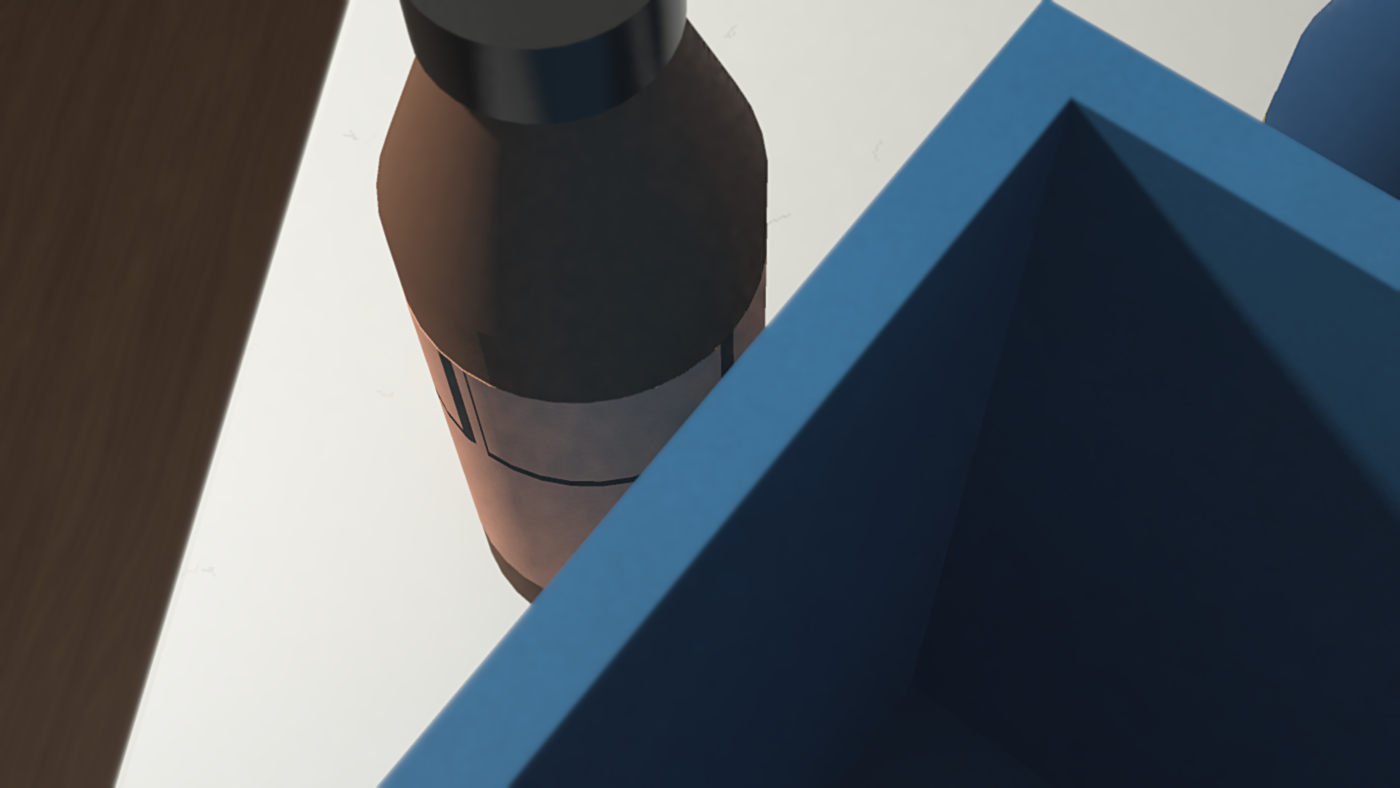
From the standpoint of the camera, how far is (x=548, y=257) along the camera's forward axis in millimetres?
211

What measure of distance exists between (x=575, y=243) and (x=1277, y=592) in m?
0.085

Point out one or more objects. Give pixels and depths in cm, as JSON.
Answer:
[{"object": "bottle", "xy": [570, 248], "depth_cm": 21.1}]

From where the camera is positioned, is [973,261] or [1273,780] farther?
[1273,780]

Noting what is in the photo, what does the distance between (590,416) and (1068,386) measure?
0.067 metres

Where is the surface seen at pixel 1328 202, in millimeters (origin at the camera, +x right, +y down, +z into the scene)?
(51, -15, 153)

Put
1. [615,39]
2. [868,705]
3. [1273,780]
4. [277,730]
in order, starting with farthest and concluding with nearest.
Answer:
[277,730]
[868,705]
[1273,780]
[615,39]

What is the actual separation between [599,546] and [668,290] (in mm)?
81

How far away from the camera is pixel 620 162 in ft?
0.671

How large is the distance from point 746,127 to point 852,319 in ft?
0.265

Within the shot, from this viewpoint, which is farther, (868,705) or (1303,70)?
(868,705)

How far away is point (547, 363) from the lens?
8.86 inches

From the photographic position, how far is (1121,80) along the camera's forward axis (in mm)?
158

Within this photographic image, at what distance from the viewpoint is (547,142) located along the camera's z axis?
200 mm

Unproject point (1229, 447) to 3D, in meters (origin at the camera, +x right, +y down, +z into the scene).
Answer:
(0.052, 0.005, 0.184)

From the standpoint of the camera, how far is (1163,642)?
0.230 metres

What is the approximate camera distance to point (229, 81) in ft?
4.750

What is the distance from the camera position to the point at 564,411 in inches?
9.32
